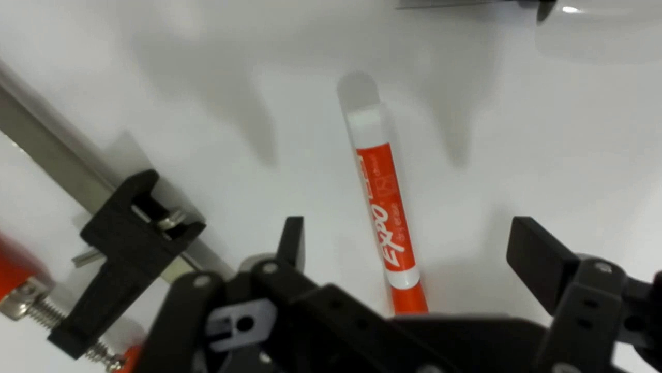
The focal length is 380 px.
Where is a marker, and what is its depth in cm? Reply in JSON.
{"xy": [387, 202], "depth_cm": 17.8}
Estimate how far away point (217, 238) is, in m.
0.200
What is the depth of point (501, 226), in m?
0.198
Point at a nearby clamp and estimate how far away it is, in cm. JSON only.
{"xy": [137, 236], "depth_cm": 17.5}
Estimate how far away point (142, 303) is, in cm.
21.1
